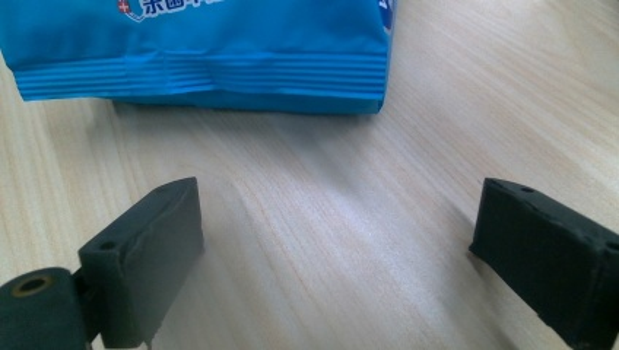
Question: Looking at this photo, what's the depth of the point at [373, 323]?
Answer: 9.0 cm

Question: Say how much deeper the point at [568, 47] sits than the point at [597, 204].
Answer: 3.5 cm

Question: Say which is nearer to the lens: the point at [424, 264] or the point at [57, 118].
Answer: the point at [424, 264]

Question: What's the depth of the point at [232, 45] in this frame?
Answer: 10.1 cm

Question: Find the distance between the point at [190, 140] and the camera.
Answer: 12.0 cm

